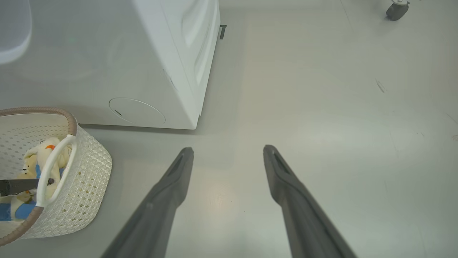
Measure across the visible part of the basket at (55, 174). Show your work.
True size: about 20.8 cm
Edges: (55, 108), (55, 235)
Size in pixels = 235 - 108 = 127 px
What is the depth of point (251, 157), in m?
0.38
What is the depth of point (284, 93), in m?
0.46
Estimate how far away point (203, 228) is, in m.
0.32
